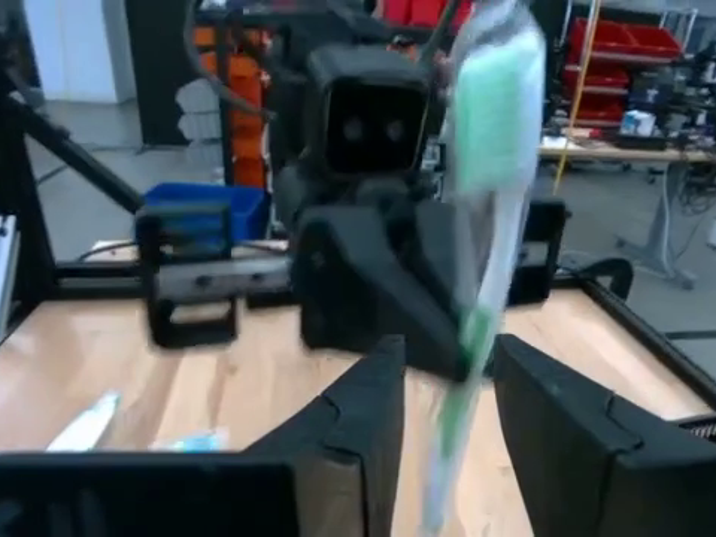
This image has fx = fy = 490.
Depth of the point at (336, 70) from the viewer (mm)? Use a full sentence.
The camera is separated from the point at (336, 70) by 198 millimeters.
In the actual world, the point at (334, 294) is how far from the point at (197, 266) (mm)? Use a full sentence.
As the crow flies, the point at (334, 294) to the point at (197, 266) is 57 millimeters.
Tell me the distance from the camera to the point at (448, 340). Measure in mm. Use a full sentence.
Measured from the camera, the point at (448, 340) is 140 millimeters away.
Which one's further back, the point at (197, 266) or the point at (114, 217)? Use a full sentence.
Between the point at (197, 266) and the point at (114, 217), the more distant from the lens is the point at (114, 217).
